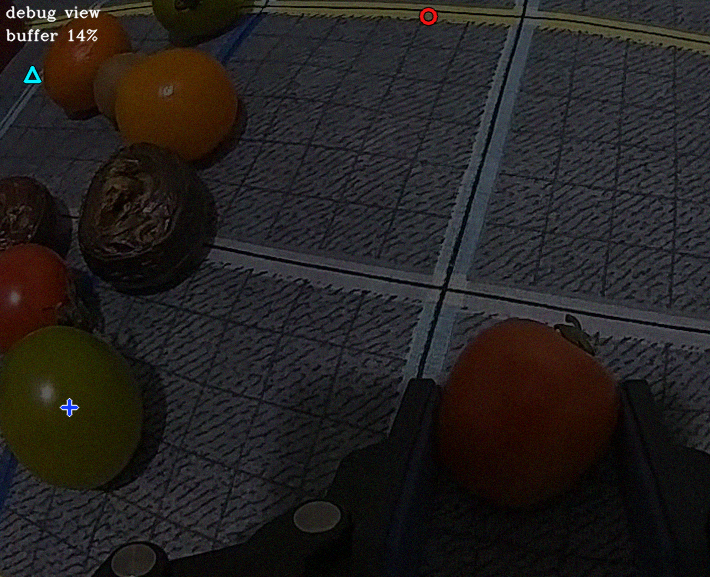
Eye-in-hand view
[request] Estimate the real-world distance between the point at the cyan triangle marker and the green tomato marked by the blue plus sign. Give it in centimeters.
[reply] The real-world distance between the point at the cyan triangle marker and the green tomato marked by the blue plus sign is approximately 20.1 cm.
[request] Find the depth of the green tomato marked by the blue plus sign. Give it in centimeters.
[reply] In this image, the depth of the green tomato marked by the blue plus sign is roughly 11.7 cm.
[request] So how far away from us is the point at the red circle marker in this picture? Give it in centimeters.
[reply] The camera is separated from the point at the red circle marker by 20.4 cm.
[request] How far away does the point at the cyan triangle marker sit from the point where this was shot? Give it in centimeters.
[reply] From the lens, the point at the cyan triangle marker is about 25.0 cm away.
